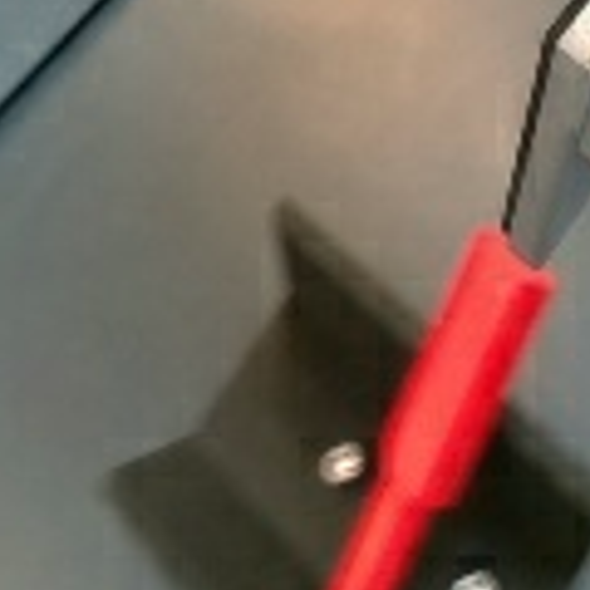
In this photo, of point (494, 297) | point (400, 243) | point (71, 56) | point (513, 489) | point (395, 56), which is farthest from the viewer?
point (71, 56)

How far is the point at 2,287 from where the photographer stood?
0.306 meters

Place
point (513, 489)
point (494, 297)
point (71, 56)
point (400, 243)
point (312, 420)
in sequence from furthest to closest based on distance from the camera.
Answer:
point (71, 56) → point (400, 243) → point (312, 420) → point (513, 489) → point (494, 297)

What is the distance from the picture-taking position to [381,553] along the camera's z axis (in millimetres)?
218

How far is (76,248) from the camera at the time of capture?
30.8cm

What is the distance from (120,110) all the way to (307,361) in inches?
4.96

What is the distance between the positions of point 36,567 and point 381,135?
17.4 cm

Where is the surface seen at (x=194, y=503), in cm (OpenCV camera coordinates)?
(-3.1, 4.8, 24.2)

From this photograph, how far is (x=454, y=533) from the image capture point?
24.5 centimetres

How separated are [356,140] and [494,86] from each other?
2.38 inches

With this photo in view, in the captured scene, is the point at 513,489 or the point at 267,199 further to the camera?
the point at 267,199

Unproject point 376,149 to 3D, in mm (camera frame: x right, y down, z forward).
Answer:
(33, -44, 308)

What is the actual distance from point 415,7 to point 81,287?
16.8cm

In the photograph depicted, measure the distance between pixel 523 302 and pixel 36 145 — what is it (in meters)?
0.224

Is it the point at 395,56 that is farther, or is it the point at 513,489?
the point at 395,56

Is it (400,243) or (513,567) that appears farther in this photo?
(400,243)

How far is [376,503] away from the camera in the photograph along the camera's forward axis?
21.9cm

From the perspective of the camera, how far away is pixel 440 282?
0.931 ft

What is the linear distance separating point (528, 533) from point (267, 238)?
0.408ft

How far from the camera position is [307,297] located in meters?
0.265

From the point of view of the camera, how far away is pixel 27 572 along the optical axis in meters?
0.266

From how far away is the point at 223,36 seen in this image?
0.339 m

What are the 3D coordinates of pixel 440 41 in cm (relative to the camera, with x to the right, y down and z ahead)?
(6.3, -8.2, 32.3)
